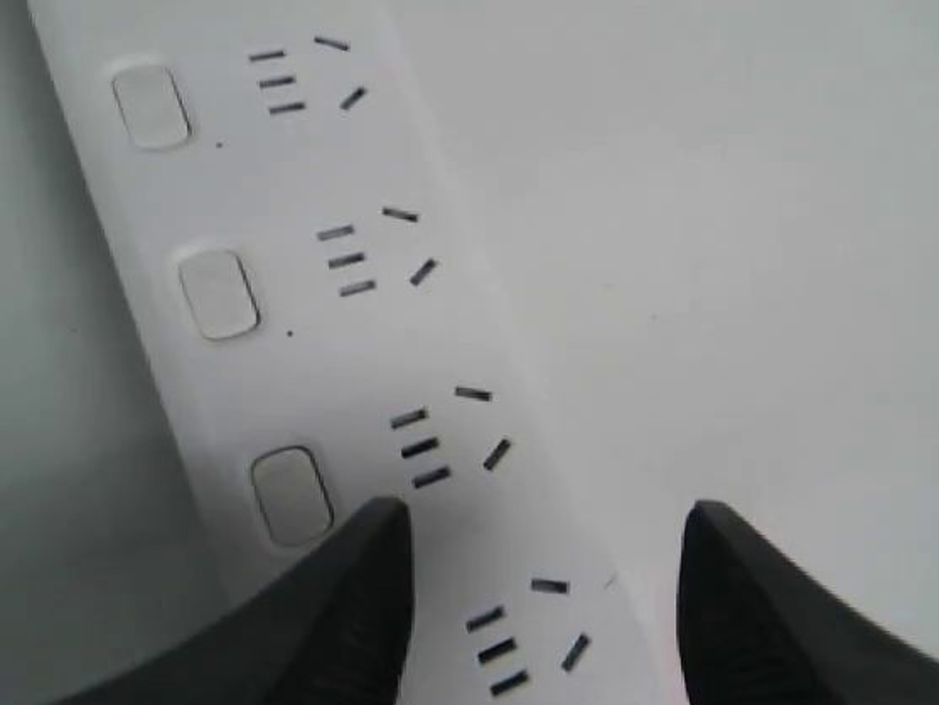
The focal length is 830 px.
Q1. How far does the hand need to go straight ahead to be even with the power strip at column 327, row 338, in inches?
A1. 2.3 inches in the pointing direction.

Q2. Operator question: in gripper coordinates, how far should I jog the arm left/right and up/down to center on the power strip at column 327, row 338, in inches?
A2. Move the gripper 1.7 inches left and 0.8 inches up.

